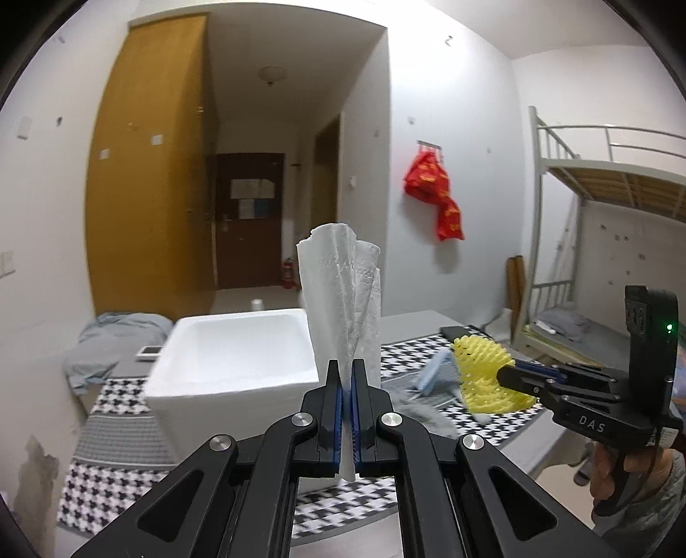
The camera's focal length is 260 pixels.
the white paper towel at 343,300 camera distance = 0.11 meters
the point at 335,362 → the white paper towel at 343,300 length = 0.03 meters
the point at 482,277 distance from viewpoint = 2.03 meters
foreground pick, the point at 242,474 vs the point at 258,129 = the point at 242,474
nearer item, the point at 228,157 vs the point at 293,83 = the point at 293,83
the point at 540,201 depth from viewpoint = 1.15 meters
